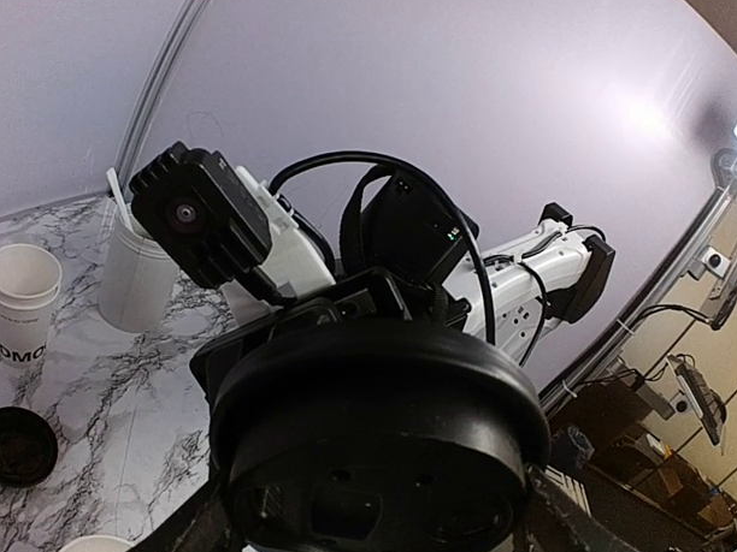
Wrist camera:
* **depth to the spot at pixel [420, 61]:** 60.9 cm
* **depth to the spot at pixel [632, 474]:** 263.7 cm
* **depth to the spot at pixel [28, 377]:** 34.9 cm
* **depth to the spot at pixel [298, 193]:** 72.2 cm
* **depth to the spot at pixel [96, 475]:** 32.1 cm
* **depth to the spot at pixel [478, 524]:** 8.0 cm
